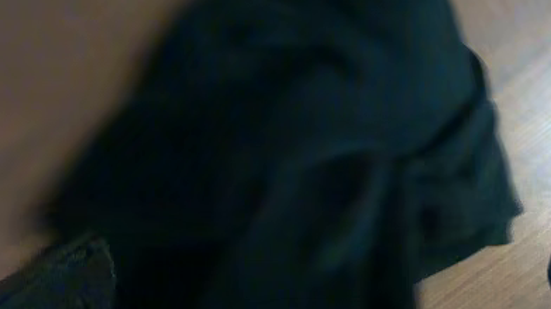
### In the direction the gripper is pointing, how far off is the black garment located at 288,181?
Approximately 4.3 inches.

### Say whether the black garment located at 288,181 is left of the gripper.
yes

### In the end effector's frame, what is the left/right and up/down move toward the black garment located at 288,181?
0.9 inches to the left; 2.5 inches down.

